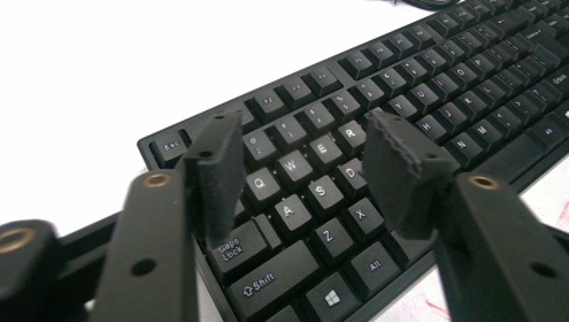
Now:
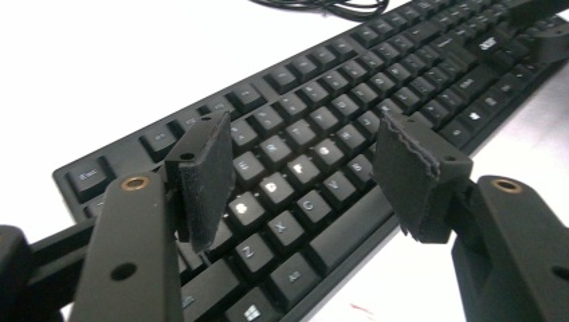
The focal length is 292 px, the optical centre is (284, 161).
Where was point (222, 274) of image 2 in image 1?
[301, 255]
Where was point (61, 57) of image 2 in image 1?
[139, 33]
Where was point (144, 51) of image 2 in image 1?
[216, 31]
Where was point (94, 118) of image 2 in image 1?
[170, 93]
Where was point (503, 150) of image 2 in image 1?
out of view
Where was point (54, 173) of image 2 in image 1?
[138, 142]
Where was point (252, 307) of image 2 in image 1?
[332, 293]
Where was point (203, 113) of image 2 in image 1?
[279, 93]
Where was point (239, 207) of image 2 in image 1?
[318, 190]
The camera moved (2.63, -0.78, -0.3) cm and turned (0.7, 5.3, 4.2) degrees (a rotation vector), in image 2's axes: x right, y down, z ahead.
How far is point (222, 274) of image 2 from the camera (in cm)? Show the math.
Same point in image 1: (301, 255)
Lens distortion: small
Corrected for the turn = (301, 255) rotated by (-0.7, -5.3, -4.2) degrees = (281, 258)
Parallax in x = 281 - 222 = 59 px
Pixels from centre = 281 - 284 = -3 px
Depth = (focal length * move right - pixels from centre * move ahead) / parallax = (292 * 2.63 - (-3) * (-0.3)) / 59 = (767.96 - 0.9) / 59 = 767.06 / 59 = 13.0 cm
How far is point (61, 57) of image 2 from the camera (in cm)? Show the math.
Same point in image 1: (139, 33)
Lens distortion: small
Corrected for the turn = (139, 33) rotated by (-0.7, -5.3, -4.2) degrees = (95, 43)
Parallax in x = 95 - 61 = 34 px
Pixels from centre = 95 - 284 = -189 px
Depth = (focal length * move right - pixels from centre * move ahead) / parallax = (292 * 2.63 - (-189) * (-0.3)) / 34 = (767.96 - 56.7) / 34 = 711.26 / 34 = 20.9 cm
